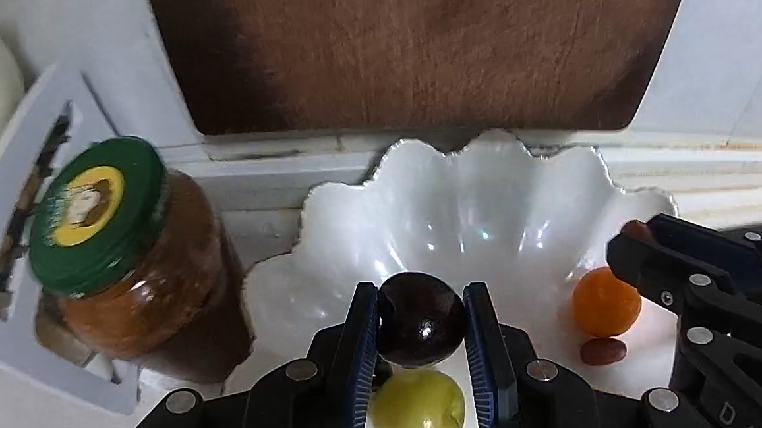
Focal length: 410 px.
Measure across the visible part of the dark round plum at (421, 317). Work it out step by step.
Physical size: about 2.8 cm
Endpoints: (421, 272), (421, 367)
Size in the image = 367 - 272 = 95 px
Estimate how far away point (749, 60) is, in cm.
22.2
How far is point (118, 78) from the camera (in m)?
0.210
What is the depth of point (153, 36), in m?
0.192
